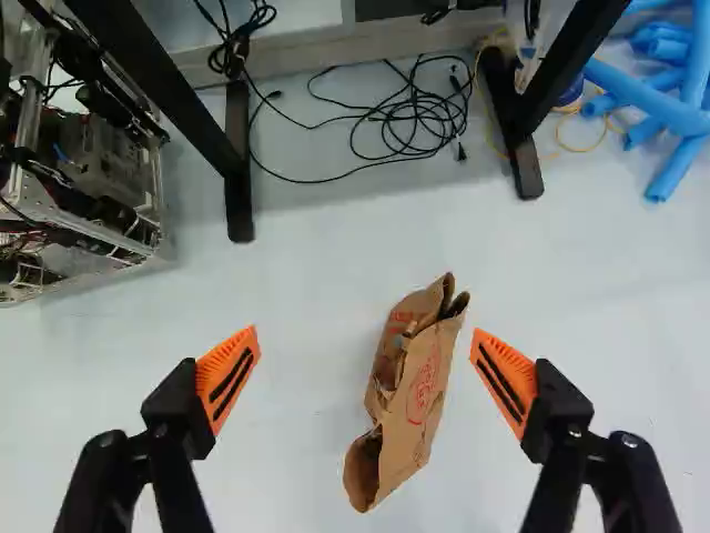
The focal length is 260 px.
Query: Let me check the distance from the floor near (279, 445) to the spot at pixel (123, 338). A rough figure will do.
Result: 55 cm or so.
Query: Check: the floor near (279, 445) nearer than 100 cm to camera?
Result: Yes.
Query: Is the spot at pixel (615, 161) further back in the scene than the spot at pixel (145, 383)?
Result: Yes.
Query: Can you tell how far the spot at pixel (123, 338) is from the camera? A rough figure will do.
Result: The spot at pixel (123, 338) sits about 76 cm away.
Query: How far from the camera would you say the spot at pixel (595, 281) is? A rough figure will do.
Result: 76 cm, roughly.
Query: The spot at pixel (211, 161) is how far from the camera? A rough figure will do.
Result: Approximately 71 cm.
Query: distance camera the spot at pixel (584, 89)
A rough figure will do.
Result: Roughly 87 cm.
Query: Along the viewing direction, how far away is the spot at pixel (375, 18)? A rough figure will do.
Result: Depth: 84 cm.
